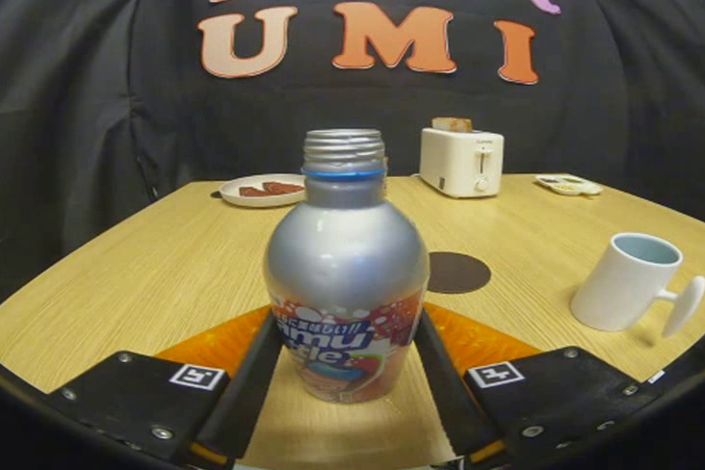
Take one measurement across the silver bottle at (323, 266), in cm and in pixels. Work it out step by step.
Actual size ≈ 5.9 cm
Opposite edges: (265, 266), (428, 266)
Size in the image = 428 − 265 = 163 px
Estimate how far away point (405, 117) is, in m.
0.743
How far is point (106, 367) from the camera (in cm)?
6.5
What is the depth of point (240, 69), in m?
0.727
